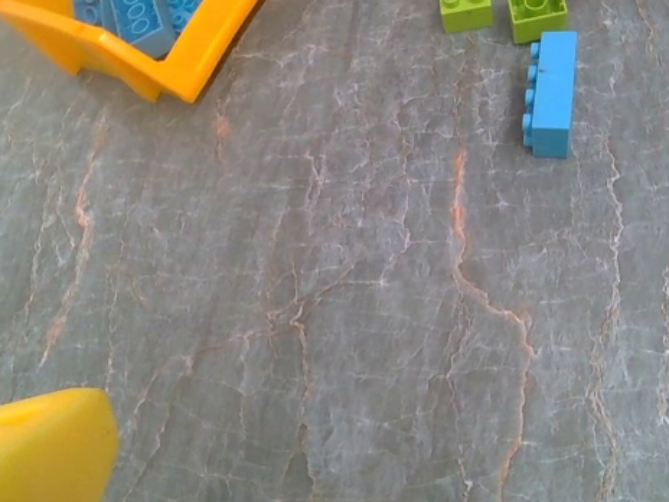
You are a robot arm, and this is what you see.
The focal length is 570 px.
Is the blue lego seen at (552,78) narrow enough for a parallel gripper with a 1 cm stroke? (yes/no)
No.
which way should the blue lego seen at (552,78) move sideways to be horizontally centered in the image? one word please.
Left.
